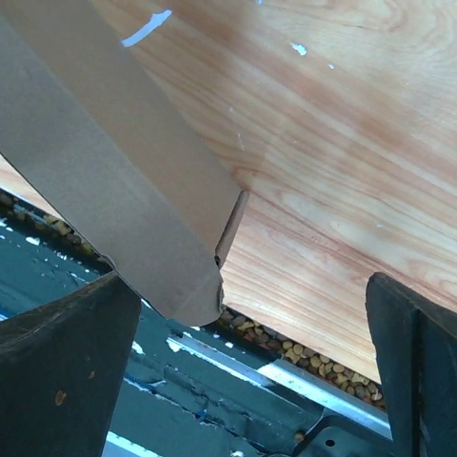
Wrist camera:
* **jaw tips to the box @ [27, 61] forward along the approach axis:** 0.016m.
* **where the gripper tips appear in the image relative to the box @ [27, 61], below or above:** Below.
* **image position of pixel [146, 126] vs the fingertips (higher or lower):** Higher.
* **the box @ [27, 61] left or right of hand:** Left.
